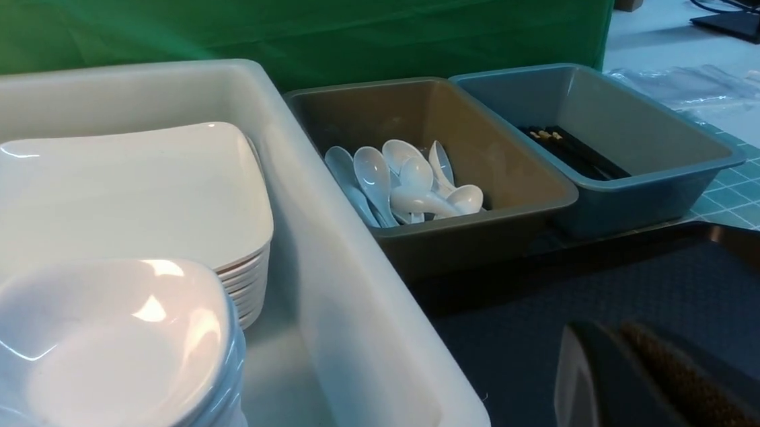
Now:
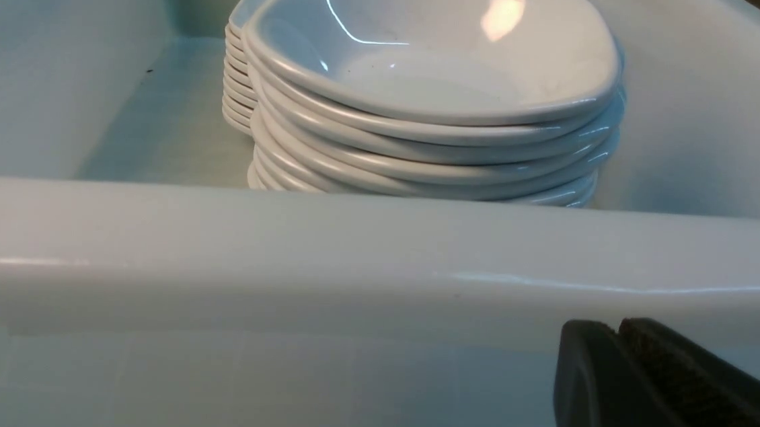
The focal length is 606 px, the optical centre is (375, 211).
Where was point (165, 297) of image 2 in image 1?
out of view
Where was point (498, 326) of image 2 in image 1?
out of view
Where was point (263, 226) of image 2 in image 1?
out of view
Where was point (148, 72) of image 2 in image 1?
out of view
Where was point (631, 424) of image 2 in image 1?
on the gripper
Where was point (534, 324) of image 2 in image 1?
out of view
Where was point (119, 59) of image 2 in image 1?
out of view
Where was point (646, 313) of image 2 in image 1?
out of view
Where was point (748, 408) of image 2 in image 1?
on the gripper
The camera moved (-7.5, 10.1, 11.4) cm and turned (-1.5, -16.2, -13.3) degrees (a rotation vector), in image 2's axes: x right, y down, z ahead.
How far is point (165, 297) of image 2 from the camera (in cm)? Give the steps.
In image 1: out of view, so can't triangulate
Estimated depth: about 12.7 cm
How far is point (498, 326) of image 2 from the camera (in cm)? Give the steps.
In image 1: out of view, so can't triangulate
Estimated depth: about 13.2 cm
